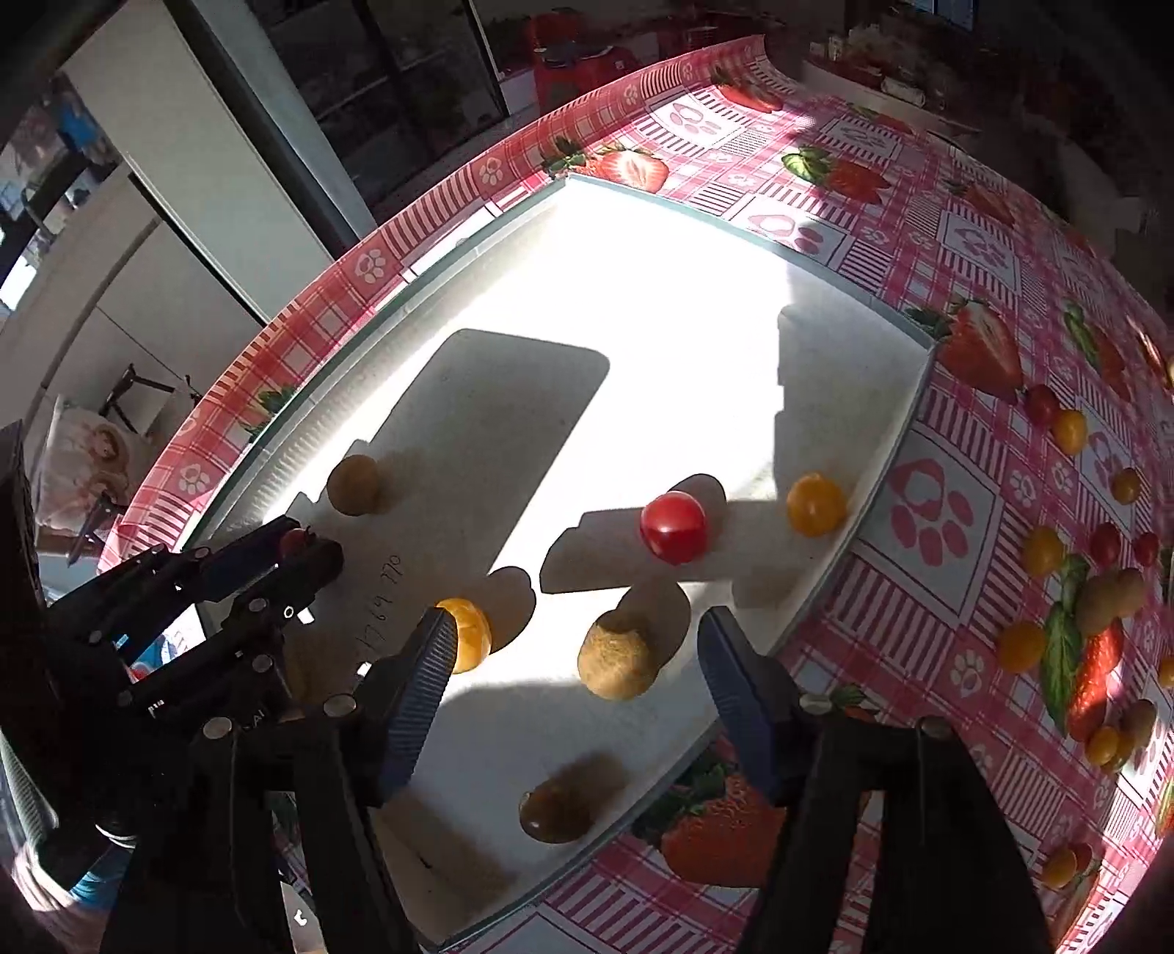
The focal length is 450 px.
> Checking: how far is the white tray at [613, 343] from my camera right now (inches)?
I'd say 7.5 in.
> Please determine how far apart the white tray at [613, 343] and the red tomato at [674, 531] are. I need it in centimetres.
Close to 9.6 cm.
